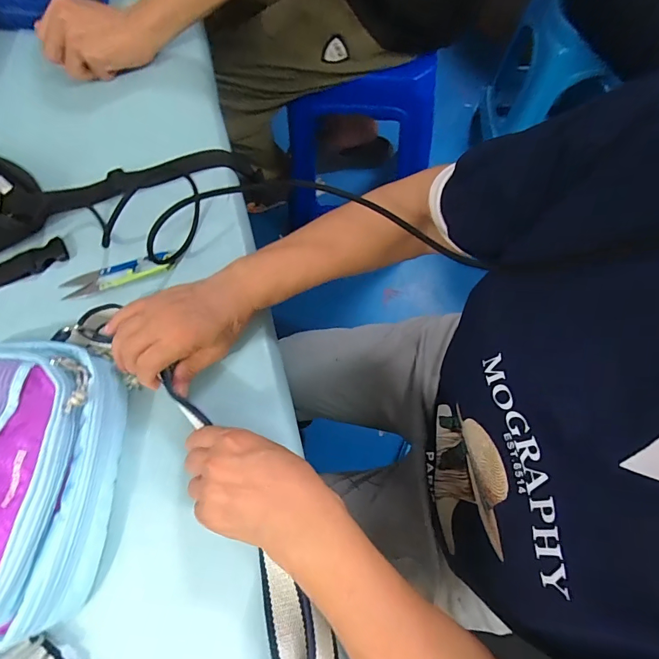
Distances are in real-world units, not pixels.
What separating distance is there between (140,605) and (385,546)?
0.25m

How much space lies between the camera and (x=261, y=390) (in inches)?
14.76

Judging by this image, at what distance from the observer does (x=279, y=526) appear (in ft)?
0.85

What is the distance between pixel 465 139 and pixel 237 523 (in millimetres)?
1583

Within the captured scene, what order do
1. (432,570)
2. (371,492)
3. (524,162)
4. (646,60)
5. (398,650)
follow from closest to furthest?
(398,650), (524,162), (432,570), (371,492), (646,60)

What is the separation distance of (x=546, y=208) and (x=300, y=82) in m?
0.65

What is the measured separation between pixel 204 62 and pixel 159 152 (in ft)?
0.43

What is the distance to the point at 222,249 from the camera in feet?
1.39

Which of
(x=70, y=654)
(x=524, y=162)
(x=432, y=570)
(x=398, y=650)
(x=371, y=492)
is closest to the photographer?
(x=398, y=650)

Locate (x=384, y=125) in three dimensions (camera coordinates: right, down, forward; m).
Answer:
(0.131, -0.488, 0.977)

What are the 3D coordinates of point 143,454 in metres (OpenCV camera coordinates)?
(-0.163, 0.110, 0.359)

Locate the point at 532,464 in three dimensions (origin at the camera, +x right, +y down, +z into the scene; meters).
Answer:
(0.127, 0.085, 0.256)

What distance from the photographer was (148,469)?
35.5 centimetres

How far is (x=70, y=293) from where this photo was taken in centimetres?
41.9

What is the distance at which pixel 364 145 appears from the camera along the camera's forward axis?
1.04m

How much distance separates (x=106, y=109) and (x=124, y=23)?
0.316 ft

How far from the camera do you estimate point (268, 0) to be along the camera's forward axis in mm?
730

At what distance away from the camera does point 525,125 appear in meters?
1.16

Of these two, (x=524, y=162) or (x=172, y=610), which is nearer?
(x=524, y=162)

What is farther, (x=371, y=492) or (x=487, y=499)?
(x=371, y=492)

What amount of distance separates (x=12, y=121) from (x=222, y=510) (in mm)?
535

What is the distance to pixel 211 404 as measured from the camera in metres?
0.37

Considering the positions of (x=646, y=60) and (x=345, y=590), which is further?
(x=646, y=60)
